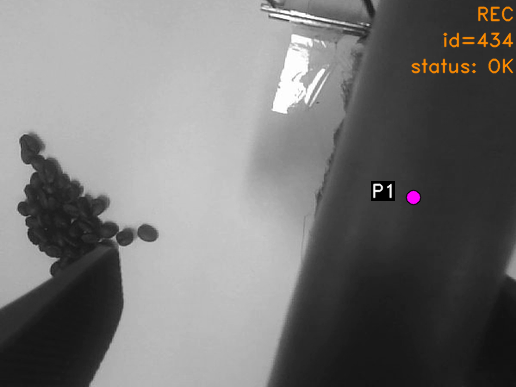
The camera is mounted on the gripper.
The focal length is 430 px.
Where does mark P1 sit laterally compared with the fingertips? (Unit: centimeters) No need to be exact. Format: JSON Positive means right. {"right_cm": 2}
